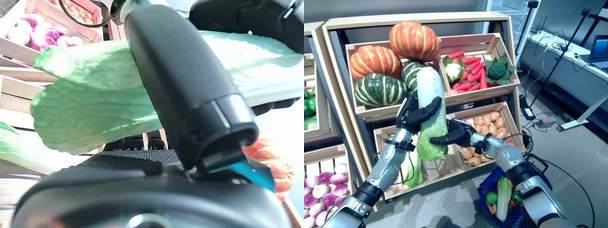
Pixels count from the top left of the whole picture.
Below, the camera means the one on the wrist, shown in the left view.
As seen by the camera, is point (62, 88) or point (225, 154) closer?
point (225, 154)

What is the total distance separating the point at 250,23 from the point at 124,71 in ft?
0.40

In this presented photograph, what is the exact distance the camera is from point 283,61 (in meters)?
0.11

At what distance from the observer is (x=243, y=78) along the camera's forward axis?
0.10 meters

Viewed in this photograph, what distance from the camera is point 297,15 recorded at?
10.5 centimetres

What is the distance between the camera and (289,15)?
0.352 feet

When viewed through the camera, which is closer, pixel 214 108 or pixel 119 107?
pixel 214 108

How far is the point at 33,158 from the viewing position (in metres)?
0.38

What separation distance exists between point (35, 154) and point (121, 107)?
1.379 feet

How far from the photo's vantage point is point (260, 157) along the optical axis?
360mm

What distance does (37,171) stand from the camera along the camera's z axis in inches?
15.54

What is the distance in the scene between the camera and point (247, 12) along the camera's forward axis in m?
0.12

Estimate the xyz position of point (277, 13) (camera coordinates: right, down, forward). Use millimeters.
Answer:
(99, -76, 110)

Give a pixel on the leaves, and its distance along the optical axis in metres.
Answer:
(95, 105), 0.103 metres

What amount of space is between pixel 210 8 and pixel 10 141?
0.49 m

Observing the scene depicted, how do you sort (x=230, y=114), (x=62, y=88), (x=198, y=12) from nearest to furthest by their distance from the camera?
(x=230, y=114), (x=62, y=88), (x=198, y=12)

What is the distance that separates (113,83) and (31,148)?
42.6 cm

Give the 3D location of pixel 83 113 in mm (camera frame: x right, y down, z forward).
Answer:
(-48, 2, 104)
